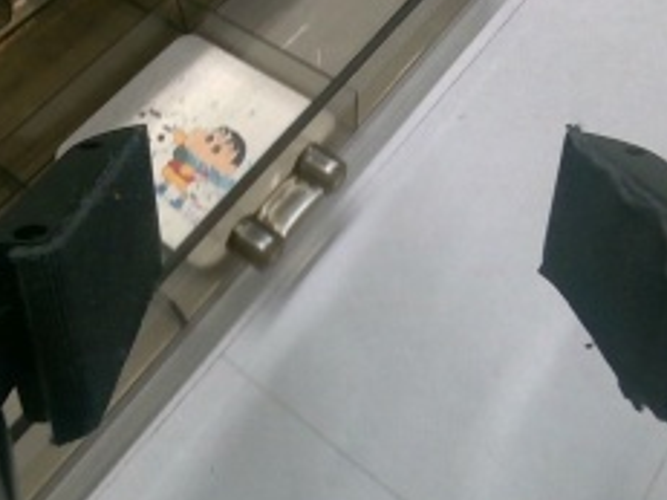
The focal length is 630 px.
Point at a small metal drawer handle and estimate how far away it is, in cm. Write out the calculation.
Position in the image: (264, 229)
Endpoints: (243, 256), (335, 156)
Span in the image = √((335 − 243)² + (256 − 156)²) = 136 px
Real span ≈ 3.3 cm
Distance = focal length × real span / span in the image = 630 × 3.3 / 136 = 15.3 cm
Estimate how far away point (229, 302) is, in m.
0.16
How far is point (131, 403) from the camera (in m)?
0.15
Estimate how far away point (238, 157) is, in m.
0.18
